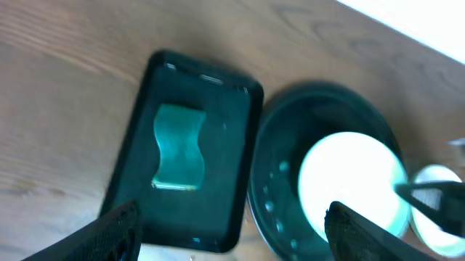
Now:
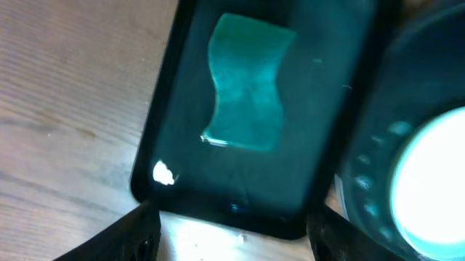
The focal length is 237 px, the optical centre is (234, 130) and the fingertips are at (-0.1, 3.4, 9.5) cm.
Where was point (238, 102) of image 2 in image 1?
[175, 157]
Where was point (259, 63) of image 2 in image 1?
[186, 132]
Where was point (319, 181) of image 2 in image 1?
[236, 208]
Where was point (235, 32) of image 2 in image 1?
[170, 114]
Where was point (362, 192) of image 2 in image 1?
[268, 213]
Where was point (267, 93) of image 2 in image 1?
[193, 150]
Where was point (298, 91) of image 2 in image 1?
[214, 148]
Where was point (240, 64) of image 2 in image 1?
[174, 134]
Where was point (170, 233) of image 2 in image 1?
out of view
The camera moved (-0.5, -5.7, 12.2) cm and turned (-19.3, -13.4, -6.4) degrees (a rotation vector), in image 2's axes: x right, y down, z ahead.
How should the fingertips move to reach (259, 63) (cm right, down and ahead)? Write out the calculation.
Match in image 1: (186, 132)
Lens distortion: small
Without the rotation = (186, 132) rotated by (19.3, 13.4, 6.4) degrees = (246, 47)
Parallax in y = 47 - 63 = -16 px
Pixels from centre = 47 - 130 = -83 px
Depth = (focal length × move down - pixels from centre × move ahead) / parallax = (237 × (-5.7) - (-83) × 12.2) / (-16) = (-1350.9 - (-1012.6)) / (-16) = -338.3 / (-16) = 21.1 cm
Right of the camera = (x - centre x) × depth / focal length = (259 - 234) × 21.1 / 237 = 2.2 cm
Down from the camera = (y - centre y) × depth / focal length = (63 - 130) × 21.1 / 237 = -6.0 cm
From the fingertips = (right, down, depth) - fingertips = (2.2, -6.0, 21.1) - (-0.1, 3.4, 9.5) = (2.3, -9.4, 11.6) cm
If I closed now, would that point be between the fingertips? no
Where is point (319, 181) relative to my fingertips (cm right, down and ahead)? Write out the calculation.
Match in image 1: (236, 208)
Lens distortion: small
Without the rotation = (236, 208) rotated by (19.3, 13.4, 6.4) degrees = (287, 129)
Parallax in y = 129 - 181 = -52 px
Pixels from centre = 129 - 130 = -1 px
Depth = (focal length × move down - pixels from centre × move ahead) / parallax = (237 × (-5.7) - (-1) × 12.2) / (-52) = (-1350.9 - (-12.2)) / (-52) = -1338.7 / (-52) = 25.7 cm
Right of the camera = (x - centre x) × depth / focal length = (319 - 234) × 25.7 / 237 = 9.2 cm
Down from the camera = (y - centre y) × depth / focal length = (181 - 130) × 25.7 / 237 = 5.5 cm
From the fingertips = (right, down, depth) - fingertips = (9.2, 5.5, 25.7) - (-0.1, 3.4, 9.5) = (9.3, 2.1, 16.2) cm
If I closed now, would that point be between the fingertips? no
